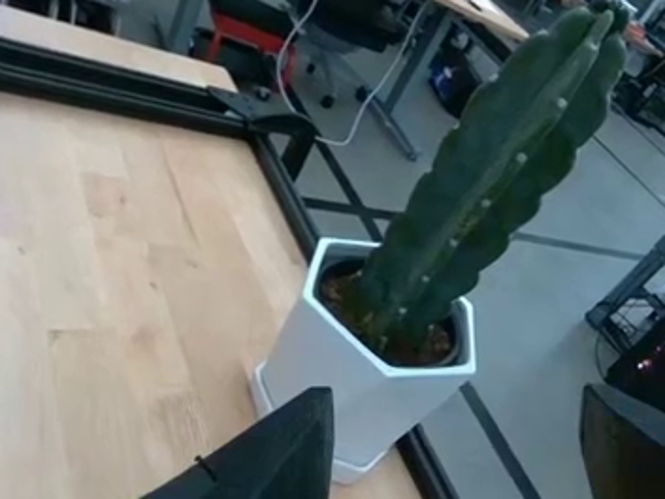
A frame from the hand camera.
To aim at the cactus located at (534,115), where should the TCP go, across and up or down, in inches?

About 2.5 in right and 1.5 in up.

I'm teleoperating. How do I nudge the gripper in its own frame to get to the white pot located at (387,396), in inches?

Go 0.7 in left, 5.4 in down and 9.9 in forward.

